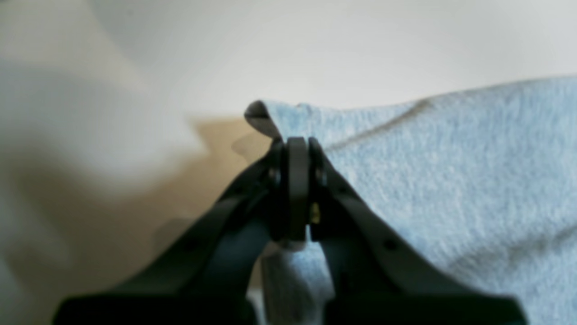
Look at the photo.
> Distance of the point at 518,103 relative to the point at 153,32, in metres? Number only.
0.226
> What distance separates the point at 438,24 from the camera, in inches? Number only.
5.4
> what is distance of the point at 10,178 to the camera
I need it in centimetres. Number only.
16.3
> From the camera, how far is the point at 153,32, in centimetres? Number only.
16.2
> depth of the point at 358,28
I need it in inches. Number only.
5.7
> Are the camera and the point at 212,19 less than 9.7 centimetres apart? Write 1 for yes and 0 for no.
0
